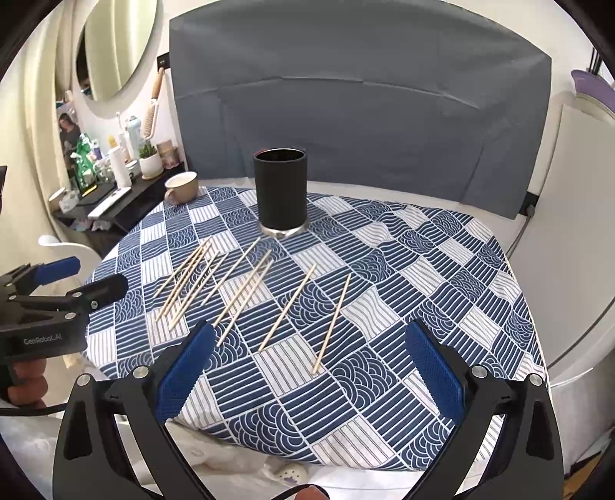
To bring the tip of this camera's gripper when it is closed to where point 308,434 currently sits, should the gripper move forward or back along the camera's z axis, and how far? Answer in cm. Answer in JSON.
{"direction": "forward", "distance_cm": 9.0}

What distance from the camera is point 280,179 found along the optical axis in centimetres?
42.1

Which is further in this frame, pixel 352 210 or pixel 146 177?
pixel 146 177

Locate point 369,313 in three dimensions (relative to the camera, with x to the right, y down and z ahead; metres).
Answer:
(0.096, 0.087, 0.344)

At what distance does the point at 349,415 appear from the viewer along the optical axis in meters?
0.239

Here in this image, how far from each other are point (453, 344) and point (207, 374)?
36.7 cm

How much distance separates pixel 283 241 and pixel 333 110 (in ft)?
1.223

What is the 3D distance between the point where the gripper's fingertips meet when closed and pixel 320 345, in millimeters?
206

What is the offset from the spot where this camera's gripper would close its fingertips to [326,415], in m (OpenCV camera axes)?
(0.023, 0.155, 0.110)

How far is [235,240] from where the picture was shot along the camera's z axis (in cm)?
48.7

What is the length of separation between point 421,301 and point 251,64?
2.286ft

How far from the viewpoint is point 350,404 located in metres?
0.250

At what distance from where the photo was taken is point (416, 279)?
15.98 inches

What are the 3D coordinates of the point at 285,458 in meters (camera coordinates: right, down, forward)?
(-0.025, 0.232, 0.198)

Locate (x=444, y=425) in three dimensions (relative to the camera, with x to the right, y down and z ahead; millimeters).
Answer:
(179, 219, 209)

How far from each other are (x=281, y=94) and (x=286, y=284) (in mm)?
497

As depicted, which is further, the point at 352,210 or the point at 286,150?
the point at 352,210

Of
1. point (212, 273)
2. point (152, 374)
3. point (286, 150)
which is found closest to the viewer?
point (152, 374)

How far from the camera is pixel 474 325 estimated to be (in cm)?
31.8

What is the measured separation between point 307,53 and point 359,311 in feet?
1.994

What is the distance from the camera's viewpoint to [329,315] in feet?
1.157

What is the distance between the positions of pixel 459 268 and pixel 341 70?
1.780 ft

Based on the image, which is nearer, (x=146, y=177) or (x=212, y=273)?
(x=212, y=273)

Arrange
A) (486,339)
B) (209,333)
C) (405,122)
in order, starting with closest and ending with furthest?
(209,333)
(486,339)
(405,122)

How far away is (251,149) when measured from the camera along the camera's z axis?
0.655m

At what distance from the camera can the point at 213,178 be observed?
74.6 centimetres

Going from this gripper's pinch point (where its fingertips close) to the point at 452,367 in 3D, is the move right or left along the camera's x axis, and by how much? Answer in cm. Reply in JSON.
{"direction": "right", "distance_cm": 5.3}
